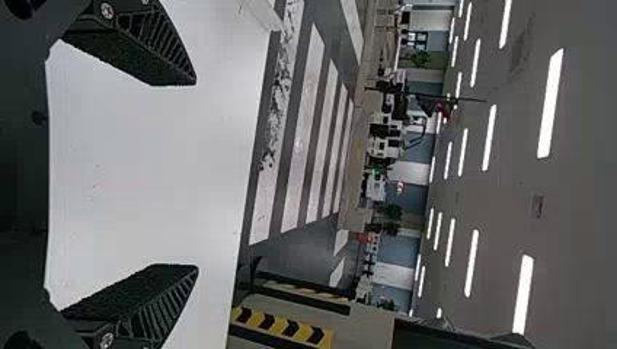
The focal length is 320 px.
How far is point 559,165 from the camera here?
3.302 meters

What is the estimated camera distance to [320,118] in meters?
4.169

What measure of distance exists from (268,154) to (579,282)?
285.6 centimetres

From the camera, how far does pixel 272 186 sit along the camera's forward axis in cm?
289.5

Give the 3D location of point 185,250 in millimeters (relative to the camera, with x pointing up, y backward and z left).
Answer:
(-132, -534, 217)

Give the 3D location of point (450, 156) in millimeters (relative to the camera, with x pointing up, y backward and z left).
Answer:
(529, -9891, -4293)

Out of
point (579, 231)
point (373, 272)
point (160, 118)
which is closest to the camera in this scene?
point (160, 118)

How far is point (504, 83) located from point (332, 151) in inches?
134.86

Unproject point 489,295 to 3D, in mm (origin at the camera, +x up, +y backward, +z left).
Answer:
(-1863, -4749, -2667)

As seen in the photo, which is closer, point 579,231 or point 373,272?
point 579,231

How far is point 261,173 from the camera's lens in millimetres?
2615

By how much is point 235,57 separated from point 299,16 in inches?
103.09

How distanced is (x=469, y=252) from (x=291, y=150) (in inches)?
189.27

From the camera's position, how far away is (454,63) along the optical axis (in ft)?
37.985

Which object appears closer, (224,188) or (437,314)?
(224,188)

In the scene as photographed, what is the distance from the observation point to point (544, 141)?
3.674m

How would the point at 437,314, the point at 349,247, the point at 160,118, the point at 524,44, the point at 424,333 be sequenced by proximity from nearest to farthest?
the point at 160,118, the point at 424,333, the point at 524,44, the point at 437,314, the point at 349,247

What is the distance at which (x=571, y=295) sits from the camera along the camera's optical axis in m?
2.744

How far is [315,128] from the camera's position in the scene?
3981 millimetres

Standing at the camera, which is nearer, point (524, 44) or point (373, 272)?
point (524, 44)

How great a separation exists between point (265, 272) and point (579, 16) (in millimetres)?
4209

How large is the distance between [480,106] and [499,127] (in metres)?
1.760

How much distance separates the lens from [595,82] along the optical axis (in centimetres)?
288.0
